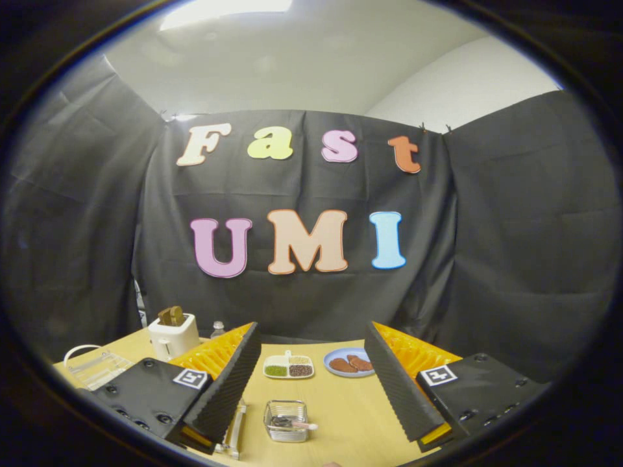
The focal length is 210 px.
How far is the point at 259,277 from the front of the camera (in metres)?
0.883

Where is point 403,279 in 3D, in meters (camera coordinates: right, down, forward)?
(0.418, 0.238, 0.876)

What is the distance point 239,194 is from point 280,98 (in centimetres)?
187.5

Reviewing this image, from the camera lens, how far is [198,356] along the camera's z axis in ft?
0.274

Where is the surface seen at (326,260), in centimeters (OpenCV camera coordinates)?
(6.5, 13.3, 90.7)

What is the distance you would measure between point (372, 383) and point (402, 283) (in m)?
0.544

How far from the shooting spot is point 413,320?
0.841 m

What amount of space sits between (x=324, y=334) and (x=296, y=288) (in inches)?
10.63

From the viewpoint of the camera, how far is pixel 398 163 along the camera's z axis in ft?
3.384

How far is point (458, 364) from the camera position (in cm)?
5.9

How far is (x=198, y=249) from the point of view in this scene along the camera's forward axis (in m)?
0.878

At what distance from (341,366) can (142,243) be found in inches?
42.77

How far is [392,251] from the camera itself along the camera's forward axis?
923 mm

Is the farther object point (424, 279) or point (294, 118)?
point (294, 118)

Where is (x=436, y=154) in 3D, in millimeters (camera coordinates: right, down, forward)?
(750, -564, 1044)

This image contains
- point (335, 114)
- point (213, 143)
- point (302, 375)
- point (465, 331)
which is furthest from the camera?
point (335, 114)

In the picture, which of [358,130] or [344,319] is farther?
[358,130]

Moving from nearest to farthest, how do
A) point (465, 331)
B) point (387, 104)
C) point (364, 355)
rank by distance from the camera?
point (364, 355) < point (465, 331) < point (387, 104)

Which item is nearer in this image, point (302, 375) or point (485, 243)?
point (302, 375)

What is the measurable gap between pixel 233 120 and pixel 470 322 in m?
1.756

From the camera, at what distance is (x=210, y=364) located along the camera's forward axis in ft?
0.258

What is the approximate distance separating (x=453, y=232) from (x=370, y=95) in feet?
6.739

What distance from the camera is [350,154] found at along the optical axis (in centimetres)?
103.0
